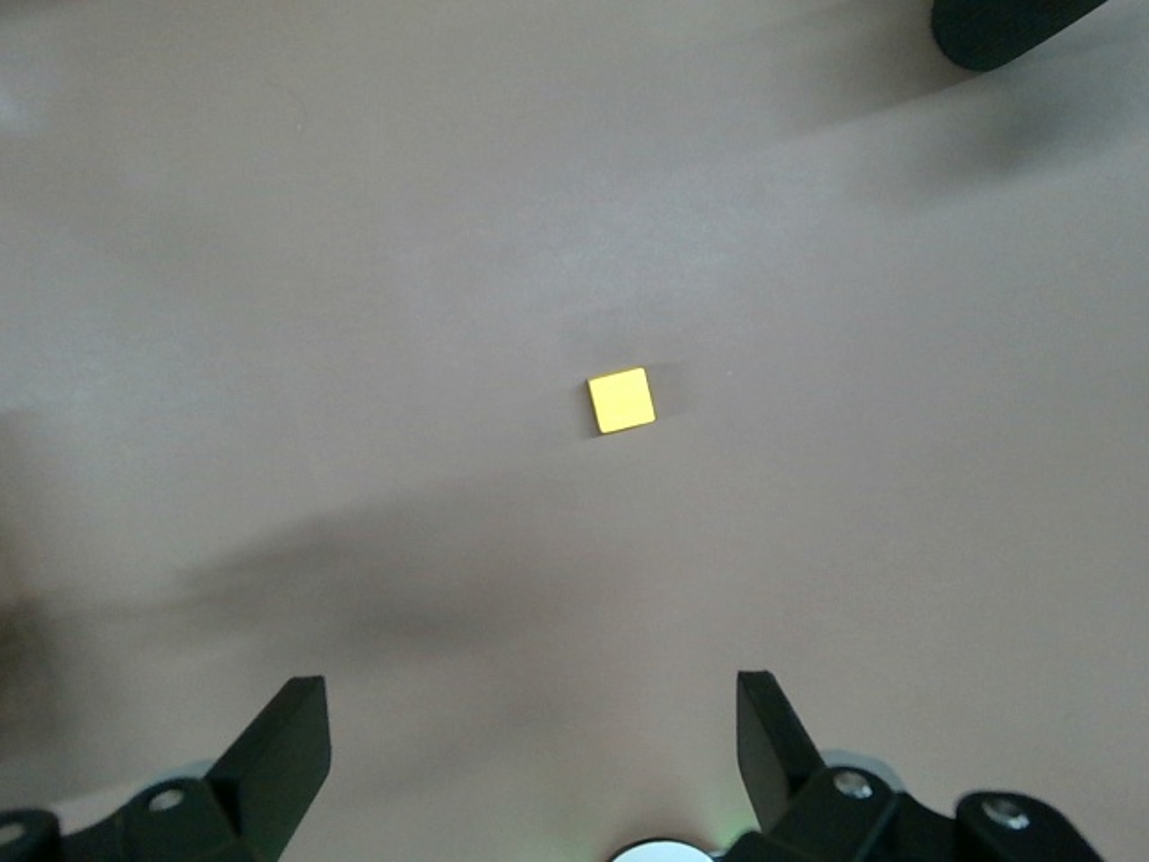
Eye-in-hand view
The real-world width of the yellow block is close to 5.0 cm.
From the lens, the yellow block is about 63.0 cm away.
